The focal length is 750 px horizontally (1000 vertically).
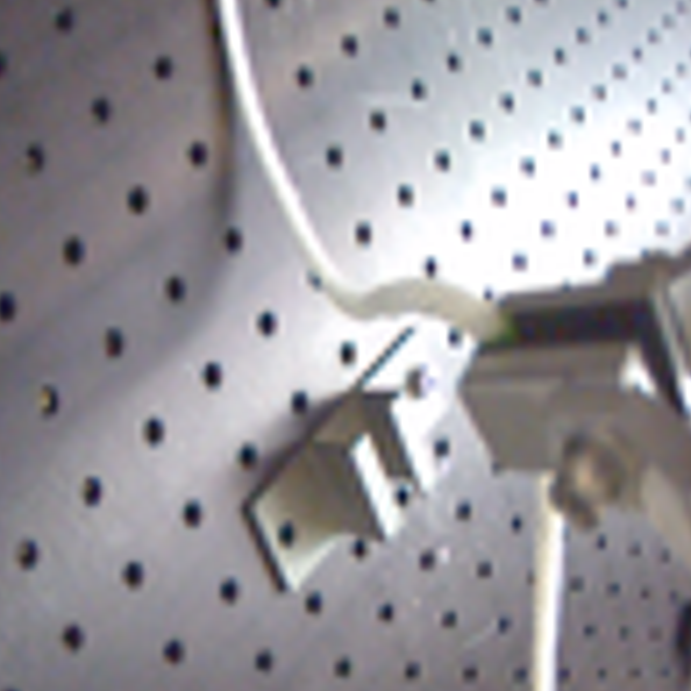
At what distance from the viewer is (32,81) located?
0.693 ft

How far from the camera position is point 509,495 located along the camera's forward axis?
33.3cm

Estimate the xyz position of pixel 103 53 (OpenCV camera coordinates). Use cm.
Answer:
(-7.7, -7.1, 22.5)

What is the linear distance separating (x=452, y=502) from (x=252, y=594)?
97mm

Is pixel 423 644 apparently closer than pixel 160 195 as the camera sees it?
No

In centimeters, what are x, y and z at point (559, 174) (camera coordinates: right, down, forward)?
(10.6, -6.4, 35.8)

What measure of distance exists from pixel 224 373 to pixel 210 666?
2.98 inches

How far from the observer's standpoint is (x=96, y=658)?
0.724 ft

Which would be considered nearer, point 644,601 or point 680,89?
point 644,601

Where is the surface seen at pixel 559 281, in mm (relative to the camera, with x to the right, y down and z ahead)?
(104, -24, 356)

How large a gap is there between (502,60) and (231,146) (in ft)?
0.485

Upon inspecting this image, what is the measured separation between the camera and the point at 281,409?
263mm

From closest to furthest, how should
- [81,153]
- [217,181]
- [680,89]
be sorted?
[81,153], [217,181], [680,89]

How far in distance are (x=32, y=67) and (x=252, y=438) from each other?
11.8 centimetres

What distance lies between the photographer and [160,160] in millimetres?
237

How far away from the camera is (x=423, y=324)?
11.95 inches

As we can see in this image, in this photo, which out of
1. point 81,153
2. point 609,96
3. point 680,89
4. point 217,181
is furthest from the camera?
point 680,89

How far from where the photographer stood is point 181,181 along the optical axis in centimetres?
24.1

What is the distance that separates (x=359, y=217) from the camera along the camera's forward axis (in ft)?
0.934

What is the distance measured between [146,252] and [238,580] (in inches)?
3.52

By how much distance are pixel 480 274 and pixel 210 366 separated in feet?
0.425

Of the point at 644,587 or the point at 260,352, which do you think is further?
the point at 644,587

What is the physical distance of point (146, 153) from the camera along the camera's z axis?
23.4cm
